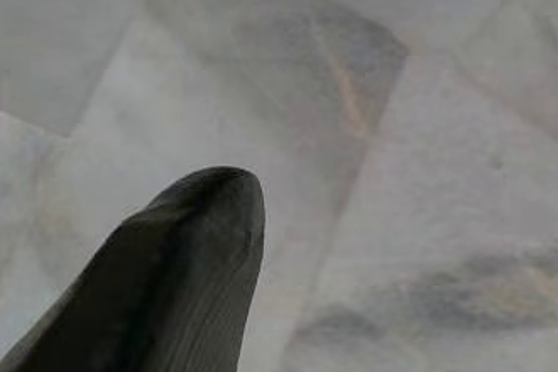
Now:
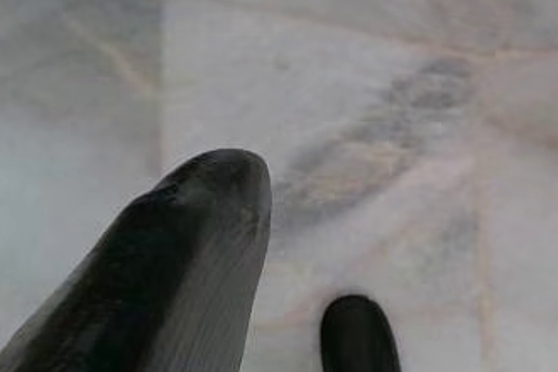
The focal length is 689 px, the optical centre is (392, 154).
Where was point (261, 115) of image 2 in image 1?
[456, 201]
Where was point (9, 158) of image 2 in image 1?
[214, 136]
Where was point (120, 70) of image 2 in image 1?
[344, 99]
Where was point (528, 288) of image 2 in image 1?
out of view
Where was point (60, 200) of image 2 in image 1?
hidden
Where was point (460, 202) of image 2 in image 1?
out of view
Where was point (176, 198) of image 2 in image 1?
on the gripper
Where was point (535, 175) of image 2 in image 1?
out of view
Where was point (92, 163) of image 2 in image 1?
[284, 174]
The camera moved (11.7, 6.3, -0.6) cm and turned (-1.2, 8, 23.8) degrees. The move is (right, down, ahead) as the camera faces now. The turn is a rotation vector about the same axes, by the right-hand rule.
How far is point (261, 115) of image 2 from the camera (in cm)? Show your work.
Match in image 1: (456, 201)
Lens distortion: small
Corrected for the turn = (456, 201) rotated by (1.2, -8, -23.8) degrees = (373, 177)
Parallax in x = 373 - 261 = 112 px
Pixels from centre = 373 - 392 = -19 px
Depth = (focal length * move right - pixels from centre * move ahead) / parallax = (689 * 11.7 - (-19) * (-0.6)) / 112 = (8061.3 - 11.4) / 112 = 8049.9 / 112 = 71.9 cm
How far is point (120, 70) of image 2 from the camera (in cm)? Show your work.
Match in image 1: (344, 99)
Lens distortion: small
Corrected for the turn = (344, 99) rotated by (1.2, -8, -23.8) degrees = (227, 128)
Parallax in x = 227 - 120 = 107 px
Pixels from centre = 227 - 392 = -165 px
Depth = (focal length * move right - pixels from centre * move ahead) / parallax = (689 * 11.7 - (-165) * (-0.6)) / 107 = (8061.3 - 99) / 107 = 7962.3 / 107 = 74.4 cm
